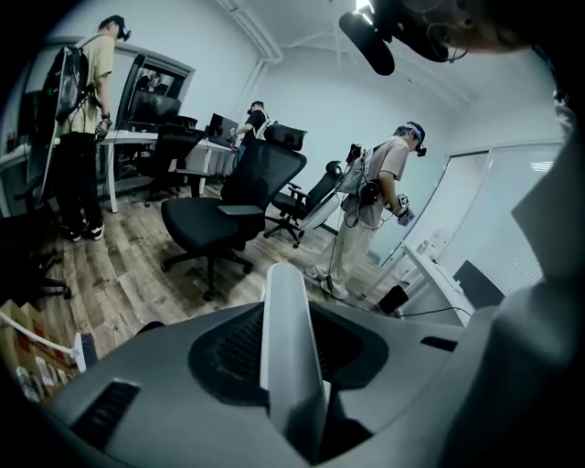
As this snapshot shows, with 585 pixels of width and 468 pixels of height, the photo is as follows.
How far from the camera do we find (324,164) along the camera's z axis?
2251 millimetres

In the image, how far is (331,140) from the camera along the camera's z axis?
81.45 inches

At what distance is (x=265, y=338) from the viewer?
0.07 meters

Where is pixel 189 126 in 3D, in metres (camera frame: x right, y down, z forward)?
(-0.926, -1.001, 0.903)

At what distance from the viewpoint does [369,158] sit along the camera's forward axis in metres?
0.81

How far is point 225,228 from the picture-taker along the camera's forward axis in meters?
0.69

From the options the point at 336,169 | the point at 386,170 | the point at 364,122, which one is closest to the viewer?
the point at 386,170

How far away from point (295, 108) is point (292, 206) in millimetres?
2071

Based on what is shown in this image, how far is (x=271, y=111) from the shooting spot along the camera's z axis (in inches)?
84.31

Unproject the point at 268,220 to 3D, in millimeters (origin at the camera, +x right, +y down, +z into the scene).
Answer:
(-327, -214, 2013)

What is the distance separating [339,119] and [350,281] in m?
2.59

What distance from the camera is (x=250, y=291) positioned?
97.1 centimetres

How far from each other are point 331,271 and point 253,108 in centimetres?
216.6

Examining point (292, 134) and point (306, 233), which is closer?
point (292, 134)

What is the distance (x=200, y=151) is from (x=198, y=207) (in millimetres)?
1972

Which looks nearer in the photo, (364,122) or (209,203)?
(209,203)

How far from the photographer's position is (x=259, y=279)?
1099mm

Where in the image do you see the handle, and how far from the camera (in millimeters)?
(288, 347), 71 millimeters
